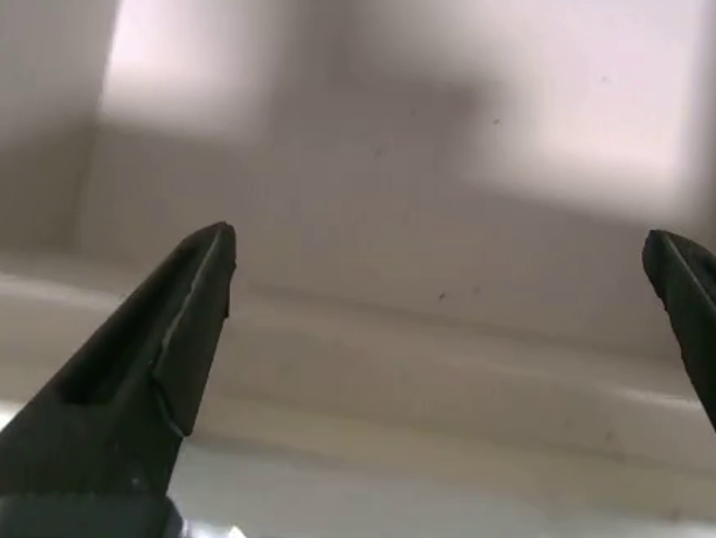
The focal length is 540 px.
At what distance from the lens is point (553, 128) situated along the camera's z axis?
0.832ft

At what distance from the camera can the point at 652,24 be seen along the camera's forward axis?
242 millimetres

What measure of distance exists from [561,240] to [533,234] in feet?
0.047

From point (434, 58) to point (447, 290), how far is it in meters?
0.113

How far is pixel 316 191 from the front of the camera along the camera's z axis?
267 mm

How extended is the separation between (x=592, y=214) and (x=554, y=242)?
23mm

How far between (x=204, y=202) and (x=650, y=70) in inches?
8.86

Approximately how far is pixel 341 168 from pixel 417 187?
3.9 cm

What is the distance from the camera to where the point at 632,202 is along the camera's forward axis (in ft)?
0.831

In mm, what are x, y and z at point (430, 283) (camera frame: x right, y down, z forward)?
(36, 7, 266)

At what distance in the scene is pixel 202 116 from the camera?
268 mm

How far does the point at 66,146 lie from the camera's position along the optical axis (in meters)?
0.253

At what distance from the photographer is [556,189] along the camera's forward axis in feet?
0.842

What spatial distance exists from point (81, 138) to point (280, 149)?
0.298ft

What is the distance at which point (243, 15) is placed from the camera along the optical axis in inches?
10.27

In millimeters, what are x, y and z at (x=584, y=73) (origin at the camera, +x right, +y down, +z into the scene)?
(109, -94, 249)

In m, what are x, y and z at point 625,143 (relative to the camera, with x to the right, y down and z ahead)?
(0.130, -0.061, 0.251)

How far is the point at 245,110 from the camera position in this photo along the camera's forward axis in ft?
0.873
